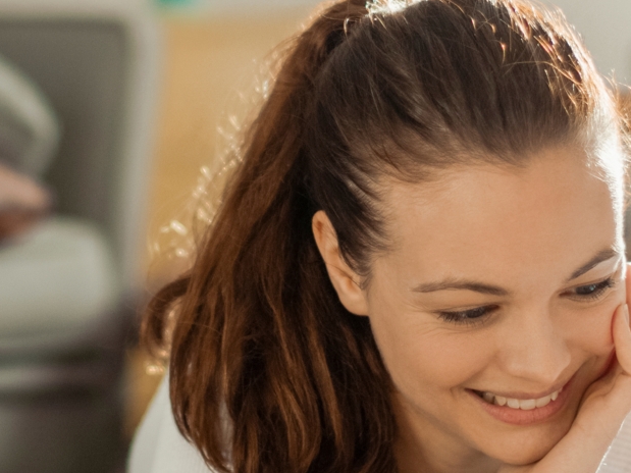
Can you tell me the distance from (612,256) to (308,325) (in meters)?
0.21

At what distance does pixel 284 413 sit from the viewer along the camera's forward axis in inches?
40.9

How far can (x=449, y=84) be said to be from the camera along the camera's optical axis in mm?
949

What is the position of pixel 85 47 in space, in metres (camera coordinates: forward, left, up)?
(2.37, 0.30, 0.25)

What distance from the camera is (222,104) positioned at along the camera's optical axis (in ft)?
10.9

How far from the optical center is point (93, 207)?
2309mm

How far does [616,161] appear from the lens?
3.22 feet

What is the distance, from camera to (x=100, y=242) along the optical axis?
7.47ft

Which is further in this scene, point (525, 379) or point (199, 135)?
point (199, 135)

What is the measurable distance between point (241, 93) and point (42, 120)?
0.89 metres

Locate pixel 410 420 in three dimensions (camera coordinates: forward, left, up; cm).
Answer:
(107, -6, -11)

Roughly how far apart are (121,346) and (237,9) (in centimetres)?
164

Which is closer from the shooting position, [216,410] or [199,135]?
[216,410]

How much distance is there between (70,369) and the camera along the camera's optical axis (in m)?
2.17

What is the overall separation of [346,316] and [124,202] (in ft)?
4.15

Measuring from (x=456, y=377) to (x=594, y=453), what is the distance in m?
0.10

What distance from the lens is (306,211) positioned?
1.08 metres

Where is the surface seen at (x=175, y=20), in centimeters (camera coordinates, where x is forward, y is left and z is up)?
(350, 27, 42)

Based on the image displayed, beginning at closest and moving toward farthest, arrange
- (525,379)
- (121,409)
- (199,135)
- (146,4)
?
(525,379), (121,409), (199,135), (146,4)

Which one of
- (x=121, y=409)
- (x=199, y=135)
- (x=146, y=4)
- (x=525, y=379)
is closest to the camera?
(x=525, y=379)

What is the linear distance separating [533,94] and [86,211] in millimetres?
1428

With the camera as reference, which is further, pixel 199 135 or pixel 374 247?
pixel 199 135

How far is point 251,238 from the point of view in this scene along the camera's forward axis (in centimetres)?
107
